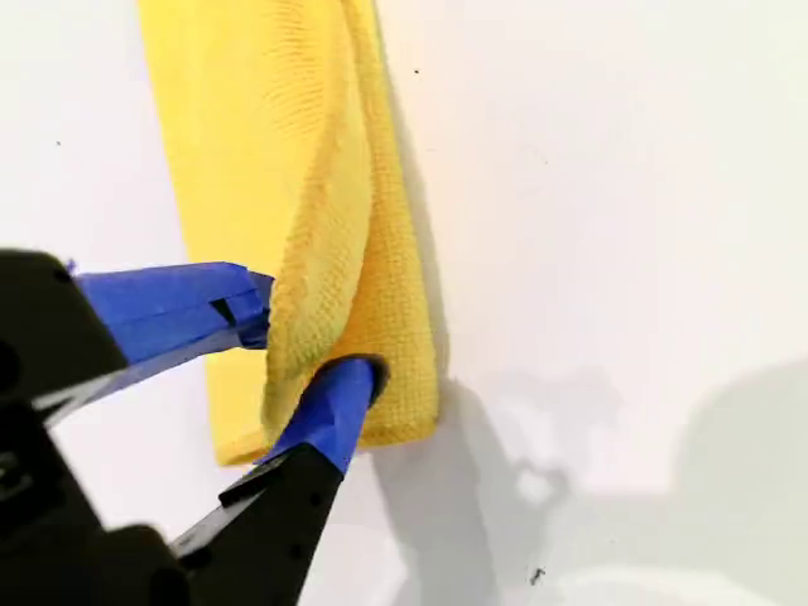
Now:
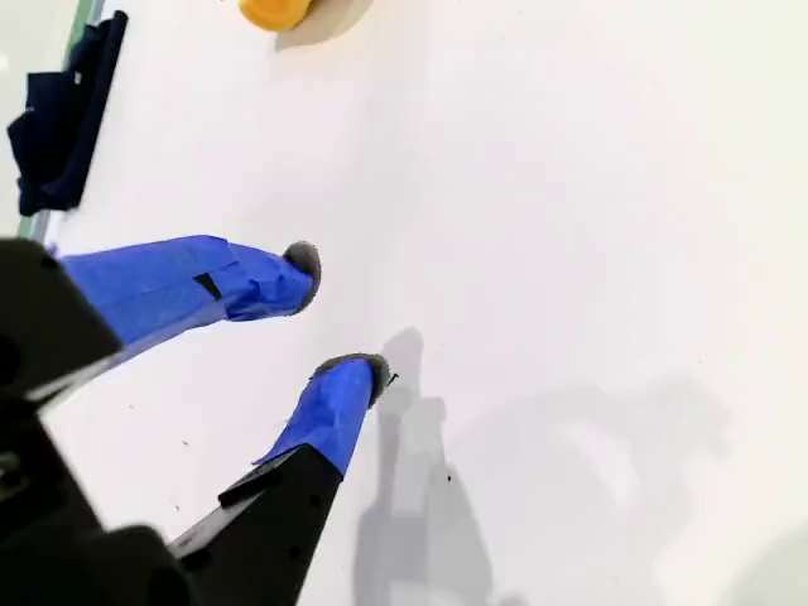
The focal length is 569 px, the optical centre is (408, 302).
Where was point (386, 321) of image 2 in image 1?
[508, 506]
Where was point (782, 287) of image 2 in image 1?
out of view
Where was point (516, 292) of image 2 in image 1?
[666, 457]
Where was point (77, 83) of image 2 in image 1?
out of view
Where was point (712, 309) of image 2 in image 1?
out of view
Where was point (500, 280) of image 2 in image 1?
[640, 447]
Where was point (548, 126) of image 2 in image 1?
[630, 272]
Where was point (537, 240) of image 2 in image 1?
[669, 398]
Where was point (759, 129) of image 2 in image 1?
out of view
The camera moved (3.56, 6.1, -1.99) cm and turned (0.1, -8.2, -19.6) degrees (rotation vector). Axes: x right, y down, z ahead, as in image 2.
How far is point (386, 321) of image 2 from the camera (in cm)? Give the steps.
In image 1: (508, 506)
Lens distortion: small
Without the rotation = (508, 506) rotated by (-0.1, 8.2, 19.6) degrees = (515, 549)
Disparity in y = 549 - 321 = 228 px
Pixels from centre = 549 - 302 = 247 px
Depth = (focal length × move down - pixels from centre × move ahead) / disparity = (569 × 6.1 - 247 × (-1.99)) / 228 = (3470.9 - (-491.53)) / 228 = 3962.43 / 228 = 17.4 cm
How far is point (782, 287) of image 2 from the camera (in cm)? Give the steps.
In image 1: out of view, so can't triangulate
Depth by eye ≈ 10.7 cm
